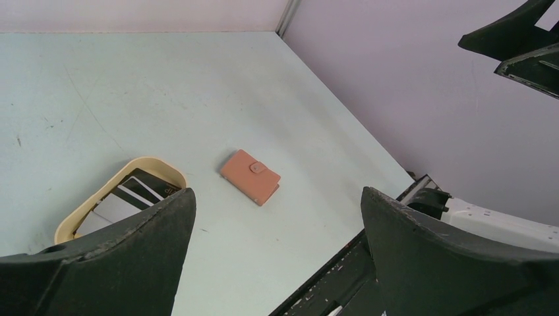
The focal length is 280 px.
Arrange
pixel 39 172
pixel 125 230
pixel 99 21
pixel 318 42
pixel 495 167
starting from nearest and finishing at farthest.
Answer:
1. pixel 125 230
2. pixel 39 172
3. pixel 99 21
4. pixel 495 167
5. pixel 318 42

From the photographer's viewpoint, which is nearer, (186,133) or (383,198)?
(383,198)

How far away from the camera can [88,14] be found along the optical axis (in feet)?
2.003

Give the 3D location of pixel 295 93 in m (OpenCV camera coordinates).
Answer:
(0.043, -0.192, 0.830)

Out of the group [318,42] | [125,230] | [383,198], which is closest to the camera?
[125,230]

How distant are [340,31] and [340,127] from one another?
0.332 metres

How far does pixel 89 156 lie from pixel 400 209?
1.680ft

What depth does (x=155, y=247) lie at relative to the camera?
101mm

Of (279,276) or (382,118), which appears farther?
(382,118)

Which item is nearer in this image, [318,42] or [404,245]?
[404,245]

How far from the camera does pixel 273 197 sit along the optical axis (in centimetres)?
57.6

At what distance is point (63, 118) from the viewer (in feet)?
1.601

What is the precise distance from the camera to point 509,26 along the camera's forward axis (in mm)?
351

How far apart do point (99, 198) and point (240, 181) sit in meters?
0.232

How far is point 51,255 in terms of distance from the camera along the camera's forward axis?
2.47 inches

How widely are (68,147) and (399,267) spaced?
53.5 centimetres

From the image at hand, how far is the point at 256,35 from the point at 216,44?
7.17 inches

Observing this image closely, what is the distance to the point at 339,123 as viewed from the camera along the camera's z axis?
2.738ft

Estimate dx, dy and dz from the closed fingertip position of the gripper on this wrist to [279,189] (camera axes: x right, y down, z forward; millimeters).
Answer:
(-1, 45, 446)

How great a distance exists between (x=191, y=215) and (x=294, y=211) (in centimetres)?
44.8

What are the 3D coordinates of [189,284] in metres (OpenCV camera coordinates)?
(-0.135, 0.185, 0.417)

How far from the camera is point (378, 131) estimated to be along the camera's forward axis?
0.931 m

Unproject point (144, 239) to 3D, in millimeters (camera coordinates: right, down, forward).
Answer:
(-45, 27, 93)

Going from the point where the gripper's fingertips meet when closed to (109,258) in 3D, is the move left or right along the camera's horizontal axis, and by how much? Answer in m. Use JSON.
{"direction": "left", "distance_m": 0.044}

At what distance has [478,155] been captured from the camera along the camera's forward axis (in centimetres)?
75.2

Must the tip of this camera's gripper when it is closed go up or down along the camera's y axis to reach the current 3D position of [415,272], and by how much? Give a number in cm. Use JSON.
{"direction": "down", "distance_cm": 1.8}

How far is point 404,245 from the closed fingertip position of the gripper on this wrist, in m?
0.069
